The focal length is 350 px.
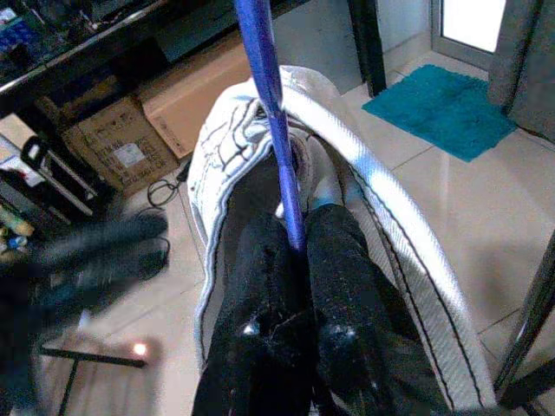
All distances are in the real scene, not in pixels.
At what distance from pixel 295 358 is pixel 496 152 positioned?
1.26 metres

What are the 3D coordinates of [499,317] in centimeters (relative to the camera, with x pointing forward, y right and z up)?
(80.9, 51.6, -26.4)

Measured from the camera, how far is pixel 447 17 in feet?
4.17

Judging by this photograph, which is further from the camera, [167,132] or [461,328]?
[167,132]

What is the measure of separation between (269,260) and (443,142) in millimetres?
1296

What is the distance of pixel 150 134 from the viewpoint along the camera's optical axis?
130.0 cm

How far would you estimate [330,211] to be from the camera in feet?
0.30

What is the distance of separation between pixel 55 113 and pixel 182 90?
492 millimetres

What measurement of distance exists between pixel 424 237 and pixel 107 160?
1.42 metres

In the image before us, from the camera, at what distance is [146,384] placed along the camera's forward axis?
99.5 centimetres

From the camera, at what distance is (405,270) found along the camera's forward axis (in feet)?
0.33

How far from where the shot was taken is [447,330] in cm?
9.3

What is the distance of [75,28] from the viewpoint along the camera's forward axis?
0.88 meters

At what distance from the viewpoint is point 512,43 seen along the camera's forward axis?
84.6cm

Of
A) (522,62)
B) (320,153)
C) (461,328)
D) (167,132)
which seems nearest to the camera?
(461,328)

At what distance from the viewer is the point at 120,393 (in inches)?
39.61

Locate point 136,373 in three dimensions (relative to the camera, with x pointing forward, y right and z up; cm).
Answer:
(103.1, -42.9, -50.6)

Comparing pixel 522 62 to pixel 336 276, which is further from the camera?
pixel 522 62

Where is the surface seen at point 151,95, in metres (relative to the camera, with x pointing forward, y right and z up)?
(1.222, -0.455, 0.388)

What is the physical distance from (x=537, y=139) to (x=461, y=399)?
49.58 inches

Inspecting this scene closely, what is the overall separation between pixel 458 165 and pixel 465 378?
1176 millimetres

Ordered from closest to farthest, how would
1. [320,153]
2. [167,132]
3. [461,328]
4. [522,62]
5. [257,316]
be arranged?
[257,316], [461,328], [320,153], [522,62], [167,132]

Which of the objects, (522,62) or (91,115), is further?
(91,115)
